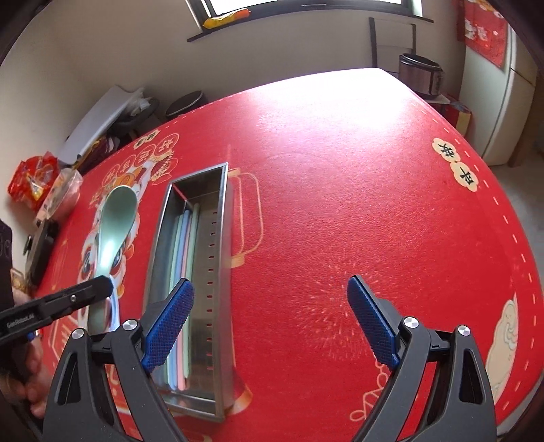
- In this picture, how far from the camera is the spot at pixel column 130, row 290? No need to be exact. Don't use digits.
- Twenty-five centimetres.
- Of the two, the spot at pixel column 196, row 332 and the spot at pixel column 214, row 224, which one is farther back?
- The spot at pixel column 214, row 224.
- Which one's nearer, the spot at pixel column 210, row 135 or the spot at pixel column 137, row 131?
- The spot at pixel column 210, row 135.
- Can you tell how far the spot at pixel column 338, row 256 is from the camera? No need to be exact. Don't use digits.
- Twenty centimetres.
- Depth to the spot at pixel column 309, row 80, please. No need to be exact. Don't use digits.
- Forty-two centimetres.
